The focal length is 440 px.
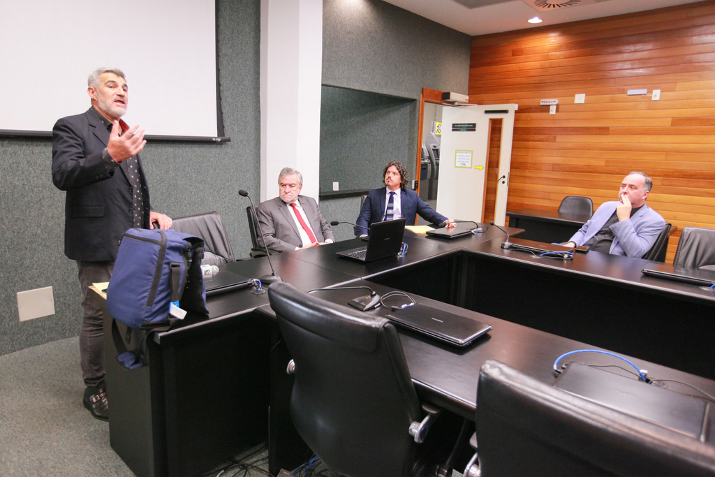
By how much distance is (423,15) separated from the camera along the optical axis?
519 cm

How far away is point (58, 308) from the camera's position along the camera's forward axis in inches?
110

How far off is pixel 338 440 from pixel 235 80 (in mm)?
3124

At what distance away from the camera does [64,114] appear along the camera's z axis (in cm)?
267

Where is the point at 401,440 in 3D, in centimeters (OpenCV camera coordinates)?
(11, 50, 109)

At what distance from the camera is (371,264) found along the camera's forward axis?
2264 mm

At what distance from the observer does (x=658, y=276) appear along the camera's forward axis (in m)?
2.18

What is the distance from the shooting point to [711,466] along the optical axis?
529mm

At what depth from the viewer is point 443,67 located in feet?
18.6

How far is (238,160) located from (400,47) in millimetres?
2492

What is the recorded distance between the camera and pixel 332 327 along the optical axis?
3.39 ft

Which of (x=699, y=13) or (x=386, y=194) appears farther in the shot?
(x=699, y=13)

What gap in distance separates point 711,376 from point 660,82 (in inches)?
149

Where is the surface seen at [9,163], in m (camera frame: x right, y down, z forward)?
(-1.96, -0.42, 2.51)

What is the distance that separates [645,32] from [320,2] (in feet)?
11.7

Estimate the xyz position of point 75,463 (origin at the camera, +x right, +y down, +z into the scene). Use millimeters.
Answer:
(-1102, 879, 1738)

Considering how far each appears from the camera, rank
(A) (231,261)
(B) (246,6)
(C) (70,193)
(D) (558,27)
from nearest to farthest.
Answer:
(C) (70,193) → (A) (231,261) → (B) (246,6) → (D) (558,27)

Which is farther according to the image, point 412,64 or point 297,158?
point 412,64

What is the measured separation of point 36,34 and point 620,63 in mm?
5388

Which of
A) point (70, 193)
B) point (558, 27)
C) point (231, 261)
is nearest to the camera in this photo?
point (70, 193)

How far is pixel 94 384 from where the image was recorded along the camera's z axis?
2.07m

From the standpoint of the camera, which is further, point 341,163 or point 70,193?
point 341,163

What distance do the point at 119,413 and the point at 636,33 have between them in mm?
5792
